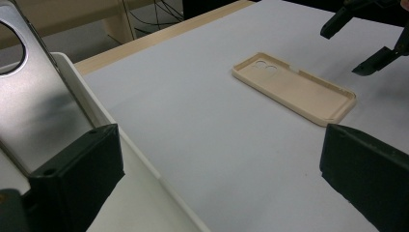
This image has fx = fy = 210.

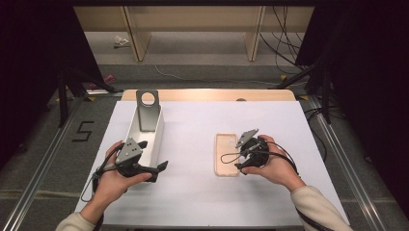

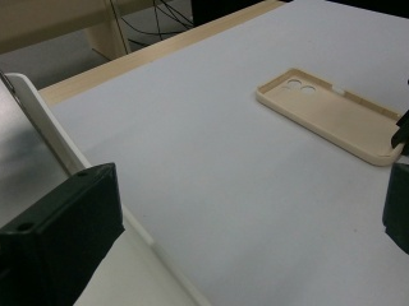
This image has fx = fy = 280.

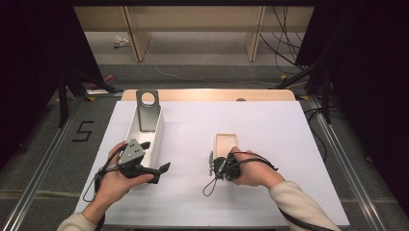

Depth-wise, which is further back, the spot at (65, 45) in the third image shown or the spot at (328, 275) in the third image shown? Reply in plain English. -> I'd go with the spot at (65, 45) in the third image shown.
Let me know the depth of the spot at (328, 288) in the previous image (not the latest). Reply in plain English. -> 174 millimeters, roughly.
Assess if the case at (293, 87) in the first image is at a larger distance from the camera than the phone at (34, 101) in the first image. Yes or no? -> Yes
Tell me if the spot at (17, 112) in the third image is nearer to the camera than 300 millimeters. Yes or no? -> Yes
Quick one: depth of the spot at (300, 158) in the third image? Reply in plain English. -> It's about 257 millimeters away.
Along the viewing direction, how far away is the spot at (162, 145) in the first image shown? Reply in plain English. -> Roughly 244 millimeters.
